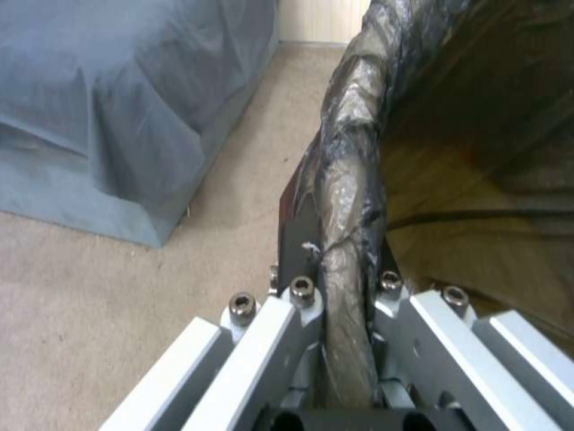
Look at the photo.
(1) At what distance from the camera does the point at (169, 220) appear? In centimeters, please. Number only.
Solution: 56.9
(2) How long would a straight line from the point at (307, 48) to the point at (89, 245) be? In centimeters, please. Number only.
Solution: 81.2
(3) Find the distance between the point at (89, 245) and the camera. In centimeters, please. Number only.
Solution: 59.5
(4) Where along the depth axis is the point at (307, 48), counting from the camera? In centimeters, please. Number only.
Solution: 103.5
